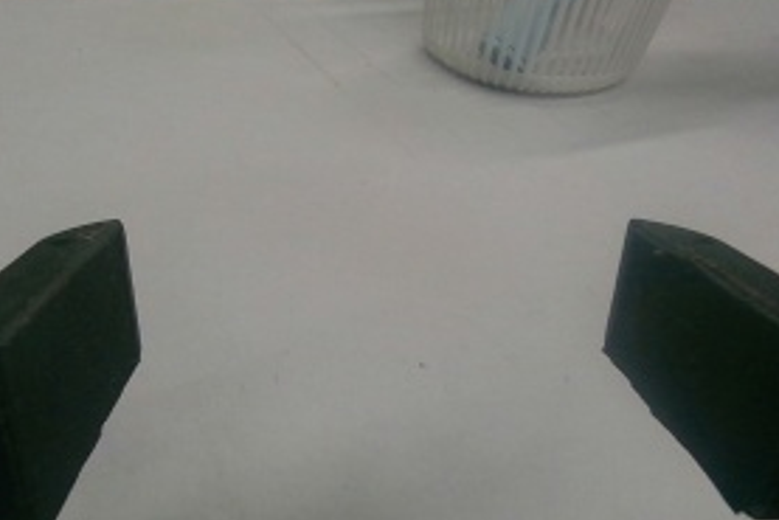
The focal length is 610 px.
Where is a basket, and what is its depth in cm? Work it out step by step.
Pixel: (549, 21)
Endpoints: (423, 26), (656, 26)
Size in the image = 656 - 423 = 233 px
Physical size: about 12.0 cm
Distance from the camera = focal length * physical size / size in the image = 610 * 12.0 / 233 = 31.4 cm
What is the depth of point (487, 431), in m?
0.163
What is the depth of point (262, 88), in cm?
29.2
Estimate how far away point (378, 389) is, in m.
0.169
